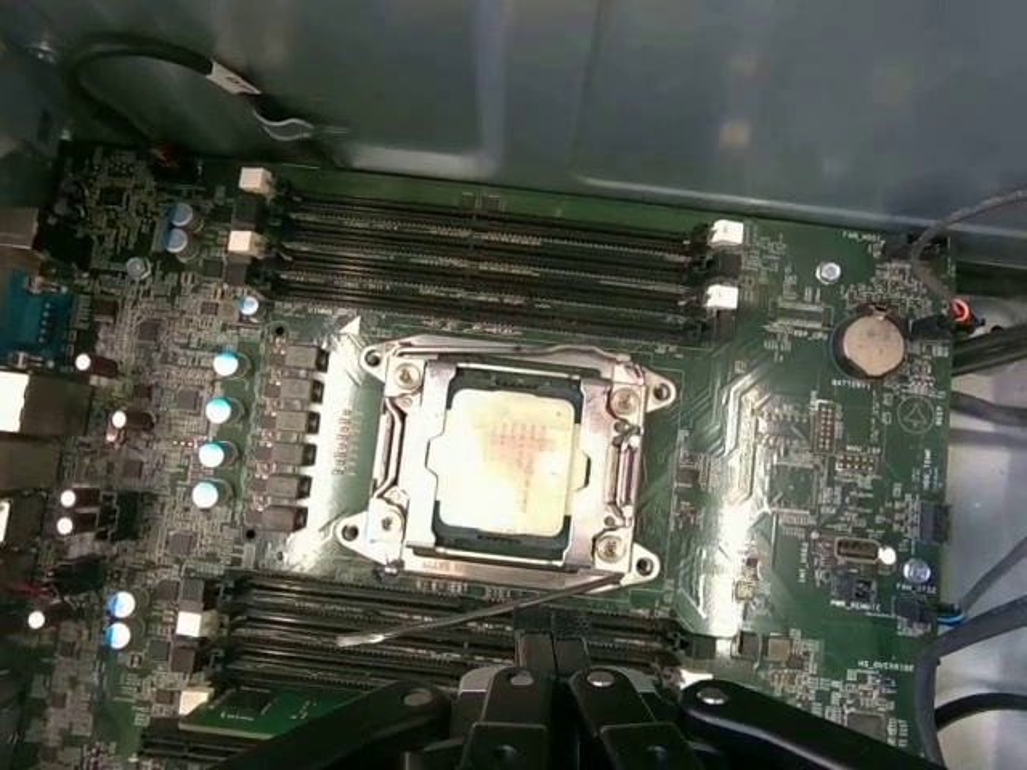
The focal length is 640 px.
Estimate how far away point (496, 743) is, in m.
0.090
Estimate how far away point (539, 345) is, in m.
0.209
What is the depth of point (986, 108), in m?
0.146
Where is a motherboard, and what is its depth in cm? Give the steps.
Location: (390, 401)
Edges: (61, 456), (945, 456)
Apparent size = 945 − 61 = 884 px
True size ≈ 29.3 cm
Depth = focal length × true size / apparent size = 640 × 29.3 / 884 = 21.2 cm
